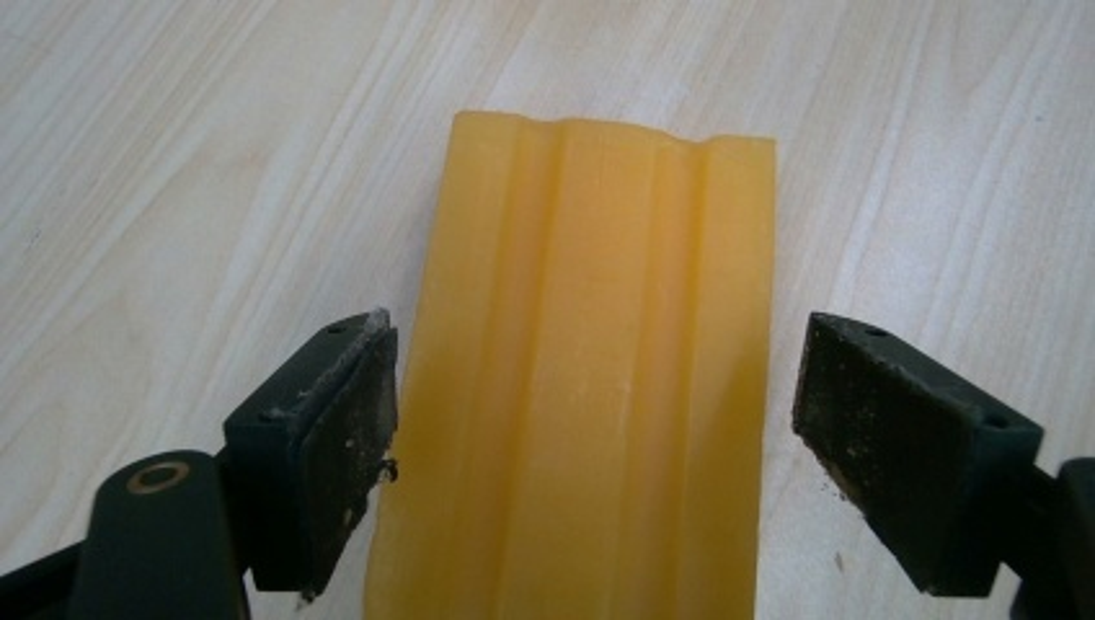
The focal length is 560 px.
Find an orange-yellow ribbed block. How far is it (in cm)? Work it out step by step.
Location: (572, 502)
Edges: (409, 365), (762, 384)
Apparent span = √((762 - 409)² + (384 - 365)²) = 354 px
Physical span ≈ 6.8 cm
Distance from the camera = focal length · physical span / apparent span = 560 · 6.8 / 354 = 10.8 cm
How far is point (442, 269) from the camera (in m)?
0.114
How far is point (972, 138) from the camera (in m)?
0.149
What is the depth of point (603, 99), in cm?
15.6
